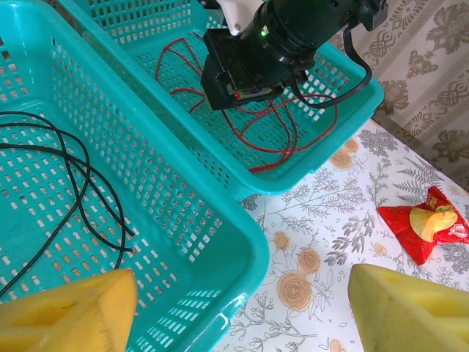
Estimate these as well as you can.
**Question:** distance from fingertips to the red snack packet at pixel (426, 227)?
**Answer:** 359 millimetres away.

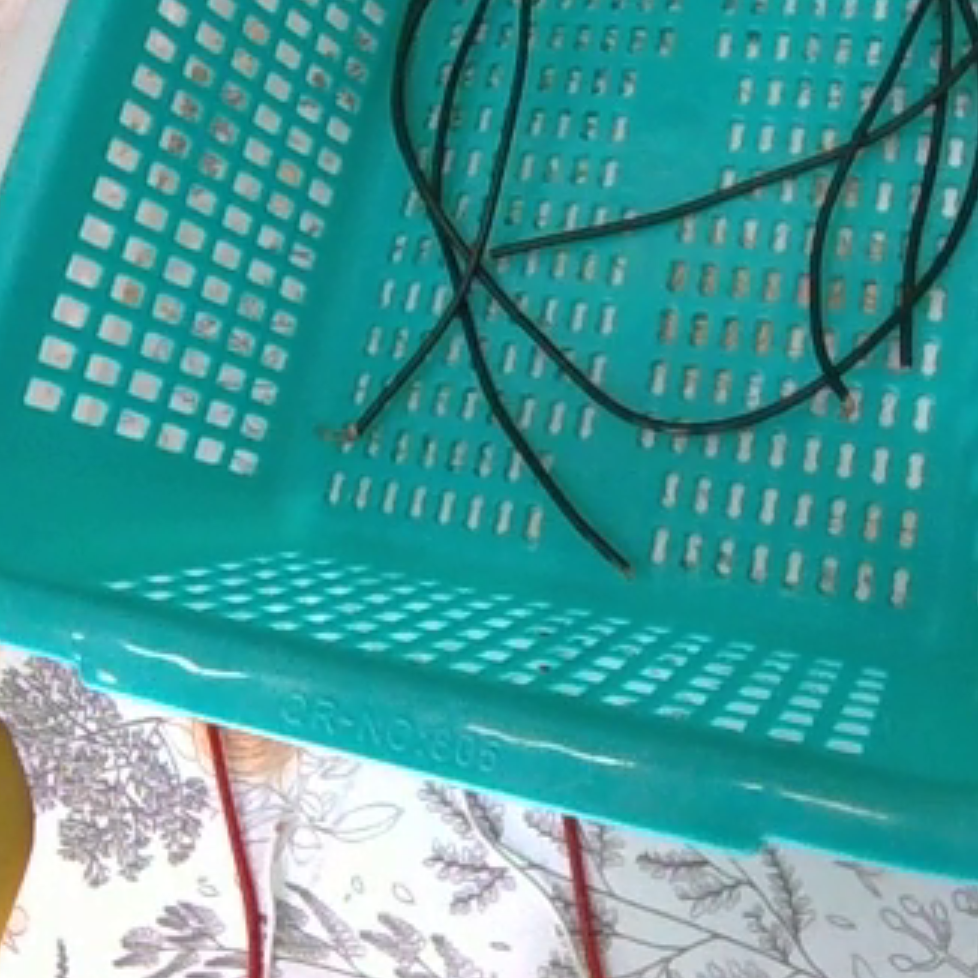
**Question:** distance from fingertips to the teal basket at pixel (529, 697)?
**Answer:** 123 millimetres away.

